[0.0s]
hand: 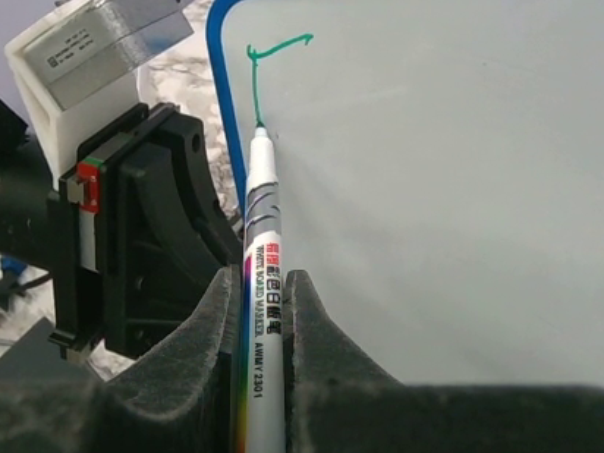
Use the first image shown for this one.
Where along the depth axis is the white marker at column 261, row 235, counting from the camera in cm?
15
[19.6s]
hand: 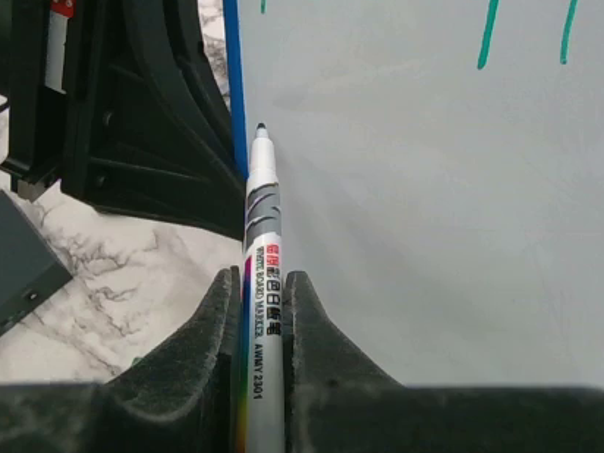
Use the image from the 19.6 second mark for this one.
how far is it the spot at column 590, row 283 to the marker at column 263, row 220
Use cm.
12
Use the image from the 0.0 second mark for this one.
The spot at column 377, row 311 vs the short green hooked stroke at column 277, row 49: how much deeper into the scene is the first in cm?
4
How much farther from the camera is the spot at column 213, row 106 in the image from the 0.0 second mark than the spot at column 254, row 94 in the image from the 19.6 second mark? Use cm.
42
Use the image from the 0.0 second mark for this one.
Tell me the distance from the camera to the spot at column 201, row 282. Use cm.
23
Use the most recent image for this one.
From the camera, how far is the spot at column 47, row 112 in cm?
20
